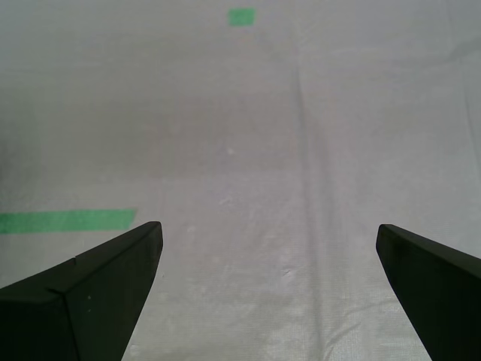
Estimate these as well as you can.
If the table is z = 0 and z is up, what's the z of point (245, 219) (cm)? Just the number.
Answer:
0.0
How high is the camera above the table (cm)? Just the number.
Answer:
27.4
